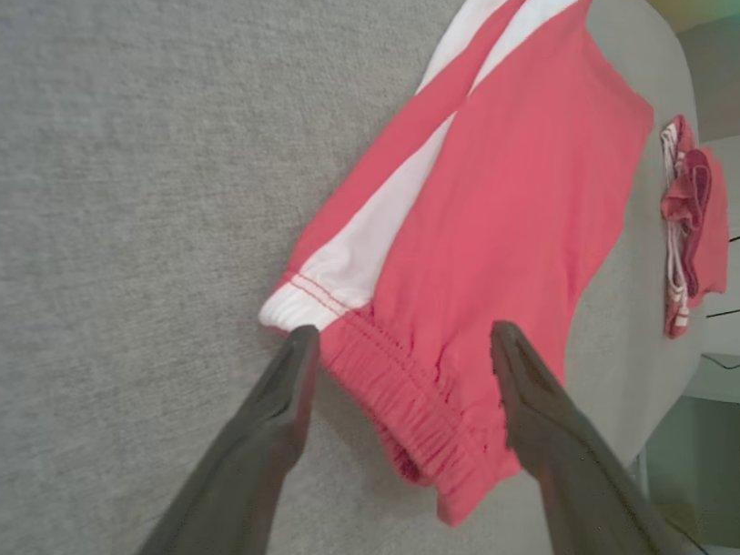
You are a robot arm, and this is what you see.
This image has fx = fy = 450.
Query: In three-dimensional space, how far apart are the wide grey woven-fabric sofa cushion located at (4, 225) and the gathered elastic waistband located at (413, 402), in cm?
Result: 12.0
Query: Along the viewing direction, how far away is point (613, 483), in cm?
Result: 6.1
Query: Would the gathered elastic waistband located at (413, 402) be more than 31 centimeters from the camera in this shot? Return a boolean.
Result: false
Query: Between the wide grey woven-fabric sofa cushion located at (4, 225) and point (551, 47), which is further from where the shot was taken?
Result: point (551, 47)
